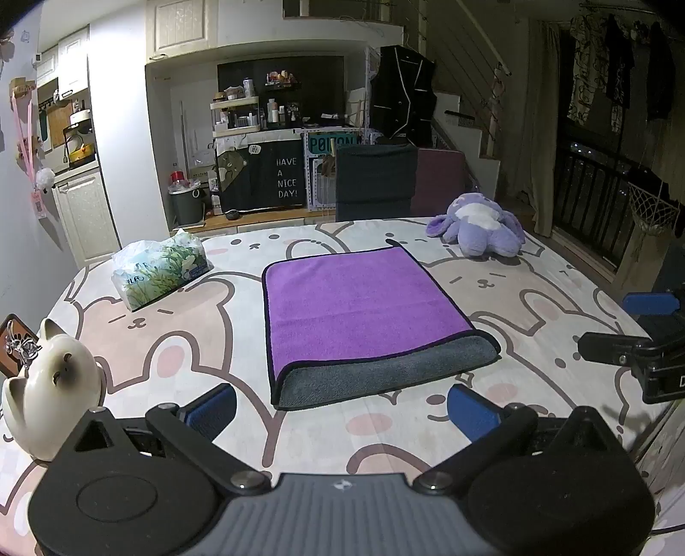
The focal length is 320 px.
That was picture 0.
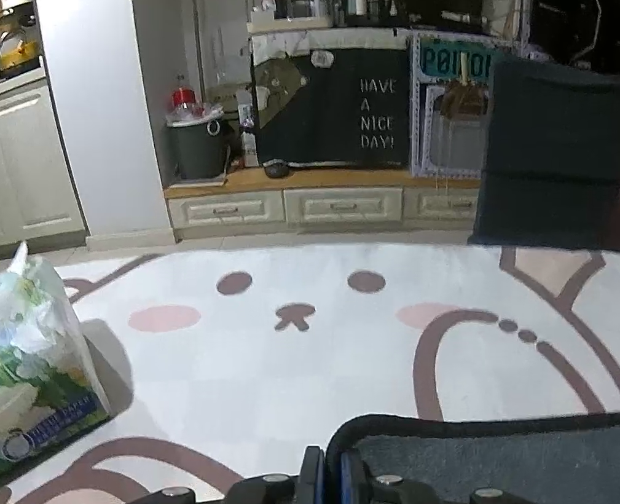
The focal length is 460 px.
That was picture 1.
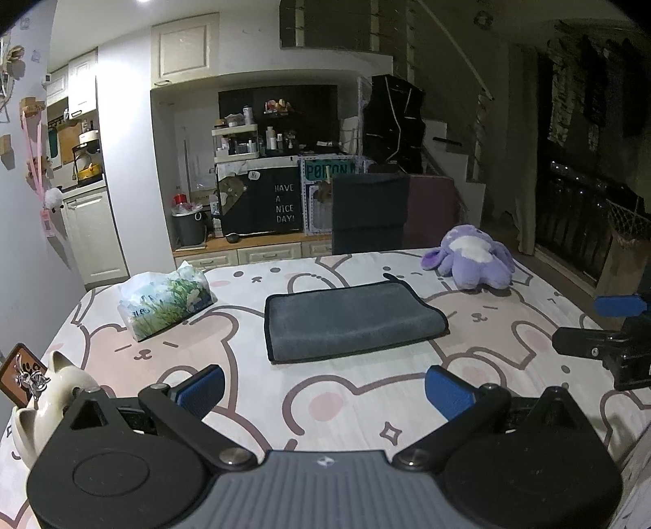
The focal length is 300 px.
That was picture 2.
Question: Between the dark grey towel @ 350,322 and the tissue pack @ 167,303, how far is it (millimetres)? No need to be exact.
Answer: Approx. 331 millimeters

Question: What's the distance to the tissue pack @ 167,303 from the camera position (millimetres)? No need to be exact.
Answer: Approx. 500 millimeters

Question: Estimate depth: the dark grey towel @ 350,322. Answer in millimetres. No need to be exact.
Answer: Approx. 519 millimeters

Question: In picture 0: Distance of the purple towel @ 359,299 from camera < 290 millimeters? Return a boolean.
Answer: False

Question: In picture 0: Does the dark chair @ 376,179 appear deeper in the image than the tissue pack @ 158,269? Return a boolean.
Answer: True

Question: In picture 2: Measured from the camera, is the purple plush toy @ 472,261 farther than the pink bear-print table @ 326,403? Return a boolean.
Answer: True

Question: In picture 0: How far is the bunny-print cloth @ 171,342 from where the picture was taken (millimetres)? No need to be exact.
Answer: Approx. 430 millimeters

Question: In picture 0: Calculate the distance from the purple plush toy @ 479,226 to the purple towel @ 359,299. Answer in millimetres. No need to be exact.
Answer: Approx. 330 millimeters

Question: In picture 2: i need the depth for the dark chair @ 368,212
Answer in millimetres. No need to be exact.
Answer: Approx. 1372 millimeters

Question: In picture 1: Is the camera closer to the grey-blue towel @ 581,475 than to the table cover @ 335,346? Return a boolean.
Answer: True

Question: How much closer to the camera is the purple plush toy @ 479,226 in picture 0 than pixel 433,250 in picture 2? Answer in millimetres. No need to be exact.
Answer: 114 millimeters

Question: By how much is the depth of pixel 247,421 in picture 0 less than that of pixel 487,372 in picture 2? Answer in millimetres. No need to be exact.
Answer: 88 millimeters

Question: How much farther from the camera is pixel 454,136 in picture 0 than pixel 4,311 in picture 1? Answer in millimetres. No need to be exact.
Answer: 1847 millimeters

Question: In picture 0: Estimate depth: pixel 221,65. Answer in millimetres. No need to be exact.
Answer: Approx. 1725 millimeters

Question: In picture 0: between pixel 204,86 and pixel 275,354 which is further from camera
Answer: Pixel 204,86

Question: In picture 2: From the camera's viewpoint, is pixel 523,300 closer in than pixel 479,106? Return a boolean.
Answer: True

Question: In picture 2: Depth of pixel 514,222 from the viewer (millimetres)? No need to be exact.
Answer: Approx. 2669 millimeters

